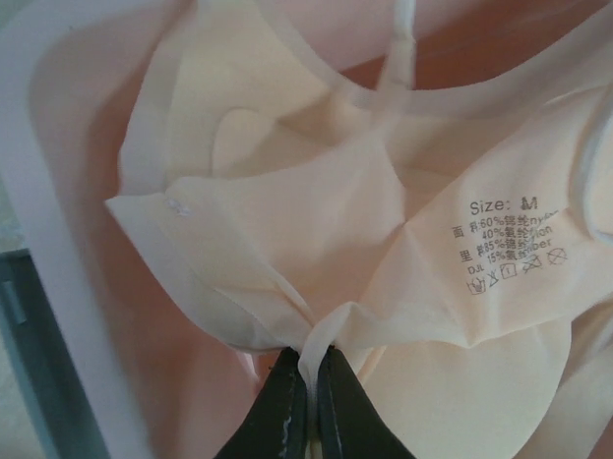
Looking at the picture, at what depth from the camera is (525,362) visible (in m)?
0.13

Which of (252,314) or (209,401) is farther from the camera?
(209,401)

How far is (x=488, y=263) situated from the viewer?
13.1 centimetres

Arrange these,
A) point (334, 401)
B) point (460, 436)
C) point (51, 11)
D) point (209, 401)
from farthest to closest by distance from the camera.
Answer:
1. point (209, 401)
2. point (460, 436)
3. point (51, 11)
4. point (334, 401)

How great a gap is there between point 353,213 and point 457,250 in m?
0.04

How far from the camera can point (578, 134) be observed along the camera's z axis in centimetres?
12.0

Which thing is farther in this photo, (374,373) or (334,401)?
(374,373)

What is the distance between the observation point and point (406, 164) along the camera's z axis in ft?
0.54

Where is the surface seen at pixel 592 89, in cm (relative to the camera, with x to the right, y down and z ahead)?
(8.9, -4.3, 11.8)

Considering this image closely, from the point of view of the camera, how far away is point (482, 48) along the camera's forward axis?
0.682 feet

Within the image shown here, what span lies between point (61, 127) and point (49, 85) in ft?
0.04

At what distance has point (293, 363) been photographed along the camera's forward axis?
81 millimetres

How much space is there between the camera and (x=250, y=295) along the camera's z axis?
119mm

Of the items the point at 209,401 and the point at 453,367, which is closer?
the point at 453,367

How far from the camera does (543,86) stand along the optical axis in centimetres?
13.2

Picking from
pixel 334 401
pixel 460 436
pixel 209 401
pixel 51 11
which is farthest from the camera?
pixel 209 401

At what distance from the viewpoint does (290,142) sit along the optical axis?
0.16 metres

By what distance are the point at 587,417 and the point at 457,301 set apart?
0.08 metres

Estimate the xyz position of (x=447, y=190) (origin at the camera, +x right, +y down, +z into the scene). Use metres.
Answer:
(0.049, -0.014, 0.132)

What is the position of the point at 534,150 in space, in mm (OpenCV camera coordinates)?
(74, -25, 124)

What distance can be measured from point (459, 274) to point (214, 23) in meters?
0.12

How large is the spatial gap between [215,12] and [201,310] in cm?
9.4

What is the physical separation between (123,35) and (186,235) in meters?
0.06
